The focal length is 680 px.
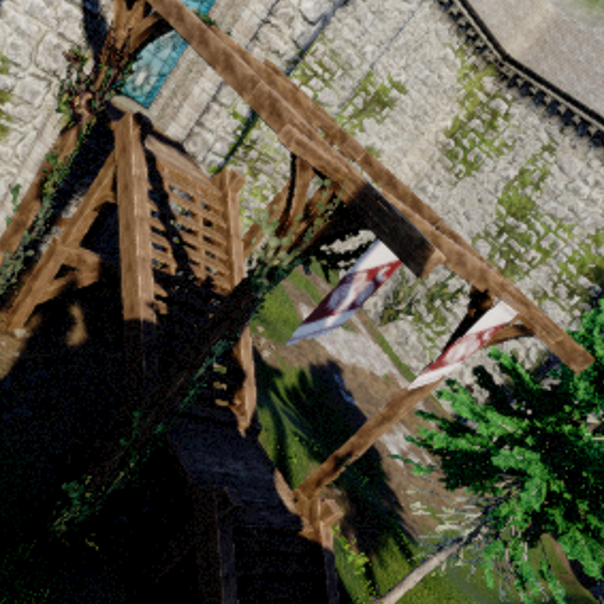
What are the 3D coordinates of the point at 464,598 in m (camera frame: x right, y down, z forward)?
(4.52, 8.35, 19.24)

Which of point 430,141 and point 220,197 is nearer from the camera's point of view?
point 220,197

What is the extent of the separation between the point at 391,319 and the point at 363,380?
34.5 ft

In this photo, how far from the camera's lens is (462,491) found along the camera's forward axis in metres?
29.6

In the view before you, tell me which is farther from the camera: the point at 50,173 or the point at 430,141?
the point at 430,141

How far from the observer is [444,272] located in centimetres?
4032

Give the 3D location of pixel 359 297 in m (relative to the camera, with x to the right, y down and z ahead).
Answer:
(0.74, 0.02, 10.37)

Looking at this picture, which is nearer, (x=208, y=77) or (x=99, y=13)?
(x=99, y=13)

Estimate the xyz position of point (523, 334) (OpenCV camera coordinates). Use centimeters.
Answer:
(381, 72, 1350)

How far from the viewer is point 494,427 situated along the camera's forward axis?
14978mm

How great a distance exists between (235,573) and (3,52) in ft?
40.3

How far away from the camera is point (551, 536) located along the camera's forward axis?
3207cm

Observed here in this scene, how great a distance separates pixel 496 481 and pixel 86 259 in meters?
10.5

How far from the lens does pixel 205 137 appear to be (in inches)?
780

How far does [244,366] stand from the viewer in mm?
15183

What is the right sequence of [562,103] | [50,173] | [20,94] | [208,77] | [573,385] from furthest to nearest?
[562,103], [208,77], [20,94], [573,385], [50,173]

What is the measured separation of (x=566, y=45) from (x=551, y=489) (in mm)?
30448

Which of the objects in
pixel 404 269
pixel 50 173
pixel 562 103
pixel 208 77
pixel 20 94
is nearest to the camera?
pixel 50 173

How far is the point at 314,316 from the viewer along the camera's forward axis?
33.1ft

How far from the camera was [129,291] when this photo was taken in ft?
43.9

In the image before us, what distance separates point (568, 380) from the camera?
14262 mm

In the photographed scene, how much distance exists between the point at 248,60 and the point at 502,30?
28.6 meters

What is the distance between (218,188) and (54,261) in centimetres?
431
